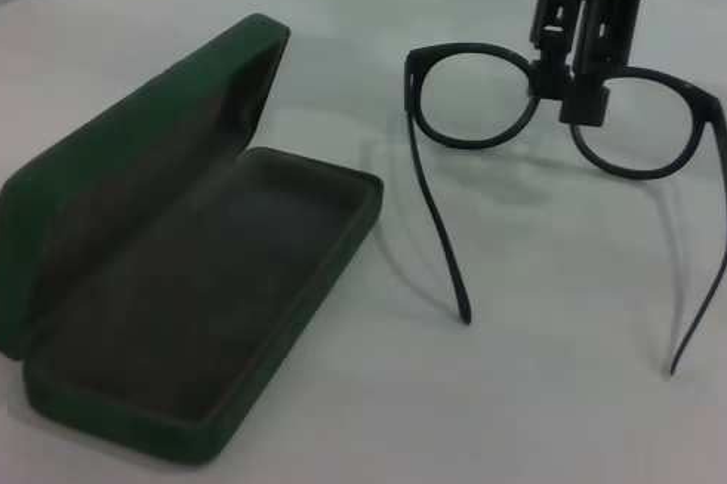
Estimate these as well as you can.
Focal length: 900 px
the dark lined tray observed depth: 31.7 cm.
width of the dark lined tray in scene: 9.9 cm.
